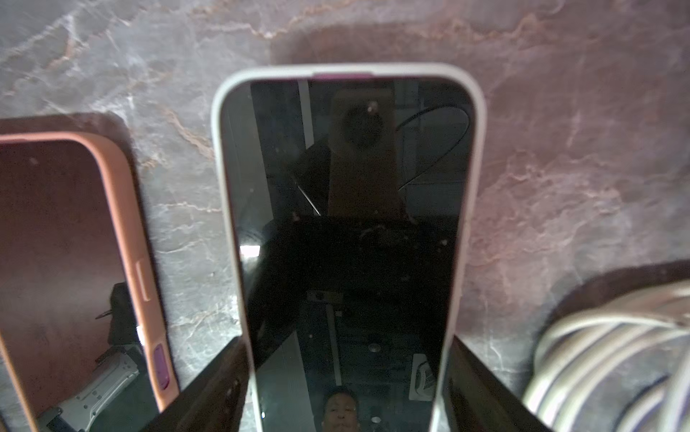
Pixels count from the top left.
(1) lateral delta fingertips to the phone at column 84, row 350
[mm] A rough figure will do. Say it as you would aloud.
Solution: One hundred twenty-two millimetres to the left
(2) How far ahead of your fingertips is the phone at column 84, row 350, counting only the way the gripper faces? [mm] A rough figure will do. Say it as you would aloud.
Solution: Twelve millimetres
